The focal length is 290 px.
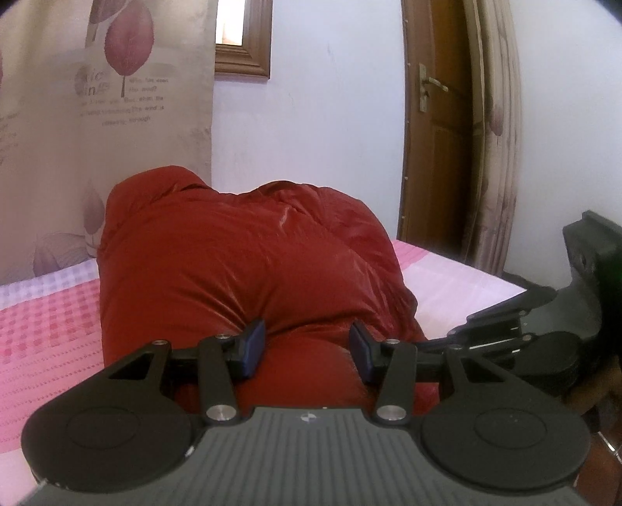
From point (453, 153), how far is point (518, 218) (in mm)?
799

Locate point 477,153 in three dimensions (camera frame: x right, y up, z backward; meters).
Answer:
(0.777, 0.500, -1.109)

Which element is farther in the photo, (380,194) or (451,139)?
(451,139)

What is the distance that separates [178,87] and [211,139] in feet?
0.39

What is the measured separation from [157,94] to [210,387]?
0.47 metres

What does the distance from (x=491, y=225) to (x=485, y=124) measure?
50.1 centimetres

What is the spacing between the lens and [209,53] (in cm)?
39.7

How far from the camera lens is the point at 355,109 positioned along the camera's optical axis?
2.244 feet

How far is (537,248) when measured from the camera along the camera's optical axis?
4.592 ft

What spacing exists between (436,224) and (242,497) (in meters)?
1.23

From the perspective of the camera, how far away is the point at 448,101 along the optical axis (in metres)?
0.95

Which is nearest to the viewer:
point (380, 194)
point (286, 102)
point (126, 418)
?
point (126, 418)

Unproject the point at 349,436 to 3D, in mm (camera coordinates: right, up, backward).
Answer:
(9, -37, -54)

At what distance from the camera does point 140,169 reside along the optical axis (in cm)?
39.5

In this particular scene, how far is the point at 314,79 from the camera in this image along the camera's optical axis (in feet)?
1.90

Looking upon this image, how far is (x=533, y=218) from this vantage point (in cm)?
136.0

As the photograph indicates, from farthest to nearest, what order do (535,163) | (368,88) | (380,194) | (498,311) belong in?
(535,163), (380,194), (368,88), (498,311)

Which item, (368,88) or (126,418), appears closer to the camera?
(126,418)

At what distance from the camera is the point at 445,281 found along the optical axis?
0.43 meters

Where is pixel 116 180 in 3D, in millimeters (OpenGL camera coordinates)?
(-302, 129, -371)

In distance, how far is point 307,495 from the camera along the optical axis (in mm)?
39

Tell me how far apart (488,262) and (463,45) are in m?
1.16
